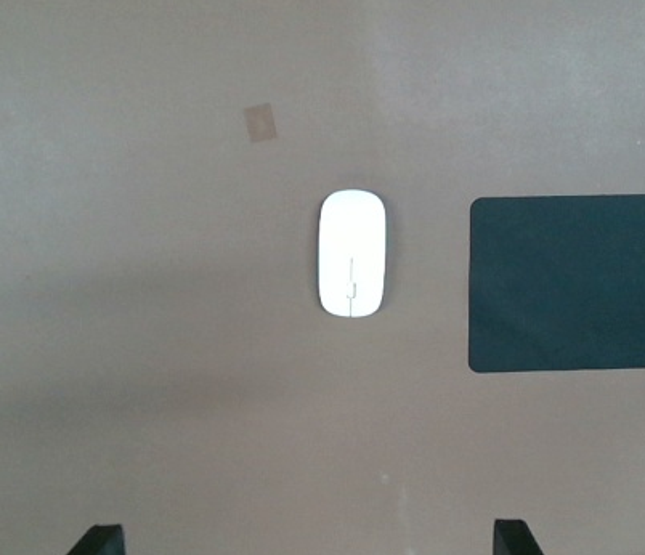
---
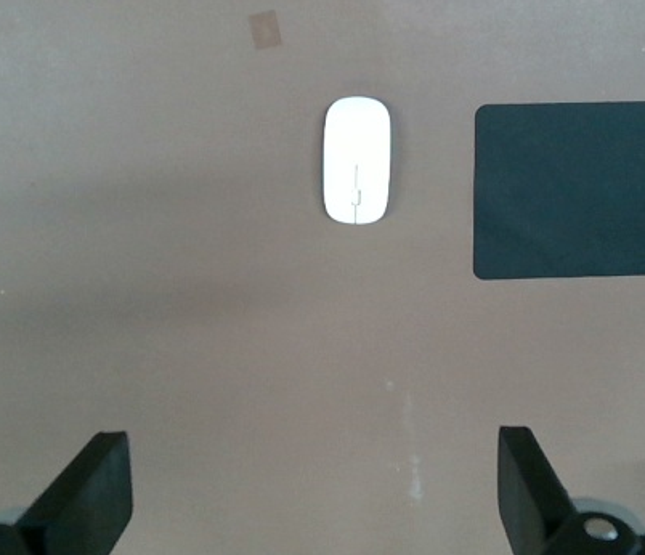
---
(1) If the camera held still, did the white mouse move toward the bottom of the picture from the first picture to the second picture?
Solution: No.
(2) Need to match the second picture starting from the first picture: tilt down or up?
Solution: Down.
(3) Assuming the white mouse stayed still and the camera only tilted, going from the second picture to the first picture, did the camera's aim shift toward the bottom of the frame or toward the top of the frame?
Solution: Toward the top of the frame.
